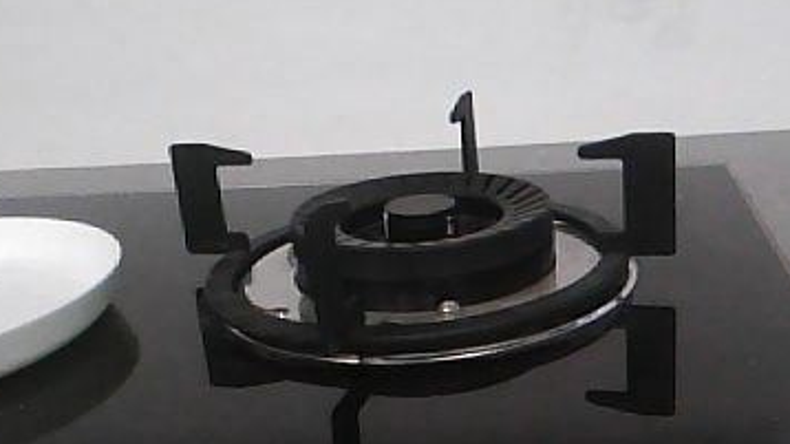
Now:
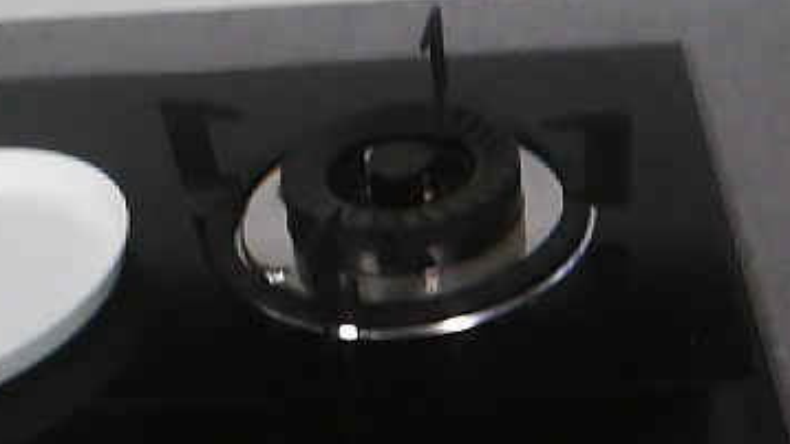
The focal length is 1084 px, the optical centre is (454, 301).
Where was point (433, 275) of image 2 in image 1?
[452, 307]
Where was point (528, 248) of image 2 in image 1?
[560, 285]
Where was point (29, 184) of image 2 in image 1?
[24, 250]
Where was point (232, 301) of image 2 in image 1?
[224, 339]
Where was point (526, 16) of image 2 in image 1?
[563, 157]
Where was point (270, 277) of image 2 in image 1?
[269, 313]
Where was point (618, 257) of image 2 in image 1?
[666, 315]
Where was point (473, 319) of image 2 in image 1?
[496, 347]
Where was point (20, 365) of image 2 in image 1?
out of view
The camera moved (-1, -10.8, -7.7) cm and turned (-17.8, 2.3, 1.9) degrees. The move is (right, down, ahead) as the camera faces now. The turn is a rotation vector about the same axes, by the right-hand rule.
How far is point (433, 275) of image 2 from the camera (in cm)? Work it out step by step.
Same point in image 1: (452, 307)
Lens distortion: small
Corrected for the turn = (452, 307) rotated by (17.8, -2.3, -1.9) degrees = (401, -40)
Disparity in y = -40 − 275 = -315 px
Pixels from centre = -40 − 301 = -341 px
Depth = (focal length × move down − pixels from centre × move ahead) / disparity = (1084 × (-10.8) − (-341) × (-7.7)) / (-315) = (-11707.2 − 2625.7) / (-315) = -14332.9 / (-315) = 45.5 cm
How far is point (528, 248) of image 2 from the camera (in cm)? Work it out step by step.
Same point in image 1: (560, 285)
Lens distortion: small
Corrected for the turn = (560, 285) rotated by (17.8, -2.3, -1.9) degrees = (514, -67)
Disparity in y = -67 − 248 = -315 px
Pixels from centre = -67 − 301 = -368 px
Depth = (focal length × move down − pixels from centre × move ahead) / disparity = (1084 × (-10.8) − (-368) × (-7.7)) / (-315) = (-11707.2 − 2833.6) / (-315) = -14540.8 / (-315) = 46.2 cm
